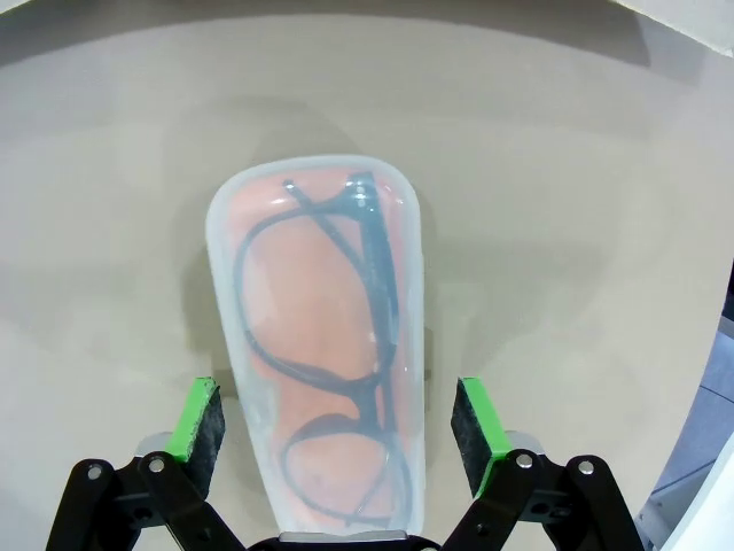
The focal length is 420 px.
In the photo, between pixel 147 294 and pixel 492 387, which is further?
pixel 492 387

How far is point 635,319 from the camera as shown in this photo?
0.174m

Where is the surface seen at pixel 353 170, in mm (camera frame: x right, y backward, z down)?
(-4, -124, -35)

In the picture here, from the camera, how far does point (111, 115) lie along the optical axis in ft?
0.369

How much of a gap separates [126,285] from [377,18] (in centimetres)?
12.6

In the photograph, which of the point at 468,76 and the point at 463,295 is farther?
the point at 463,295

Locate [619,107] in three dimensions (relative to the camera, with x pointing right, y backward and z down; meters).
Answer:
(0.105, -0.139, -0.073)

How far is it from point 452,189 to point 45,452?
0.728ft

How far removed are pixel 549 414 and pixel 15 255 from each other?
24.7 cm

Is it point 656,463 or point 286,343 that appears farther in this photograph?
point 656,463

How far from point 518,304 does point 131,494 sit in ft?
0.488

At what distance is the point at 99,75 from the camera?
0.107 m

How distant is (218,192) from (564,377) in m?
0.166

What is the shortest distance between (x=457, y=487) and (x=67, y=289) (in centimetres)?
19.6

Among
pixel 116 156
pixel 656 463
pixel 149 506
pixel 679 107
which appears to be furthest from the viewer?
pixel 656 463

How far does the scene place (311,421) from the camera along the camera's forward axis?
13.4 centimetres

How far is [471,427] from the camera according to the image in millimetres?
119

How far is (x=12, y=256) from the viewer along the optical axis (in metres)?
0.119

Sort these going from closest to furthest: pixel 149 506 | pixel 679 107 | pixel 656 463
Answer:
pixel 149 506 < pixel 679 107 < pixel 656 463

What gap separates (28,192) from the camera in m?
0.114

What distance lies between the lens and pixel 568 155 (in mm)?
142

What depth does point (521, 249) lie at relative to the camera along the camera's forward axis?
0.151m

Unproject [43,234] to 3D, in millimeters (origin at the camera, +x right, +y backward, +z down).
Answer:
(-121, -120, -18)
